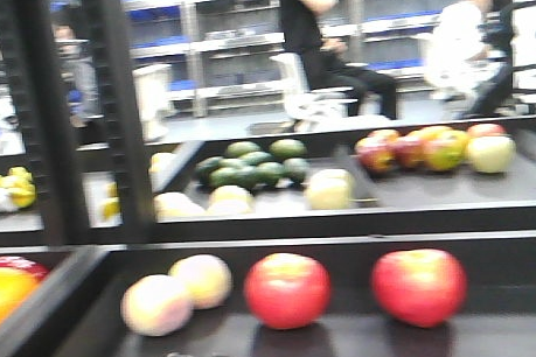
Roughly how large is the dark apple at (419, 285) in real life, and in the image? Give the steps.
Physical span ≈ 9.1 cm
Opposite edges: (419, 249), (419, 326)
Span in the image = 326 - 249 = 77 px
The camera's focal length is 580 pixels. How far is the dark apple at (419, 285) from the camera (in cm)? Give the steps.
Depth = focal length × physical span / span in the image = 580 × 9.1 / 77 = 68.5 cm
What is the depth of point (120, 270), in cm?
85.4
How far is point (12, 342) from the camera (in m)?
0.61
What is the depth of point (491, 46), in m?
2.24
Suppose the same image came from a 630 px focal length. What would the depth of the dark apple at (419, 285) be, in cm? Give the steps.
Depth = focal length × physical span / span in the image = 630 × 9.1 / 77 = 74.5 cm
